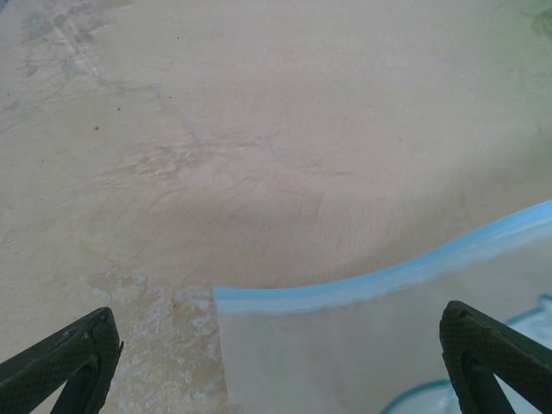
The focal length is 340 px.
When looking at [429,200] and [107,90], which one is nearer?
[429,200]

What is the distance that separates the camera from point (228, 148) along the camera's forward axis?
21.9 cm

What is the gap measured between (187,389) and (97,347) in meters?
0.087

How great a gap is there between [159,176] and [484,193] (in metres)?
0.195

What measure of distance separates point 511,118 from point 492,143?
2.6cm

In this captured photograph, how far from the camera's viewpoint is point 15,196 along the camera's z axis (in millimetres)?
215

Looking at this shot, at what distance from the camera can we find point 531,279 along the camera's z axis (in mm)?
169

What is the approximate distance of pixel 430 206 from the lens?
0.191m

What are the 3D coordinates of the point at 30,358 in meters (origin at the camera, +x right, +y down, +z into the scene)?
(-0.049, 0.031, 0.067)

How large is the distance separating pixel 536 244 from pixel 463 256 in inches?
1.56

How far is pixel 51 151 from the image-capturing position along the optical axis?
22.9cm

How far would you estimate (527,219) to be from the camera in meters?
0.183

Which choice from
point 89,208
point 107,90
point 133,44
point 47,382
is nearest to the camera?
point 47,382

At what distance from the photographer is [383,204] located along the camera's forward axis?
0.194 meters

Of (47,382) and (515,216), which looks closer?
(47,382)

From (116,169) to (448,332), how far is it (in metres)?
0.205

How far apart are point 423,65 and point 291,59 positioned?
0.096 meters

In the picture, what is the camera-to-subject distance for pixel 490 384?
79 millimetres

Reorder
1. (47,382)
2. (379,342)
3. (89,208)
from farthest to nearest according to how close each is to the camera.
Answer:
1. (89,208)
2. (379,342)
3. (47,382)

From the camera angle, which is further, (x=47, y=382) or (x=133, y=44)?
(x=133, y=44)

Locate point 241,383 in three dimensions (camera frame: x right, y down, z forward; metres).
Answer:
(-0.014, 0.084, 0.157)

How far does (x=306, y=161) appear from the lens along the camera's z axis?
21.0 cm

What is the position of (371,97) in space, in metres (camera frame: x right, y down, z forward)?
(0.068, -0.073, 0.230)
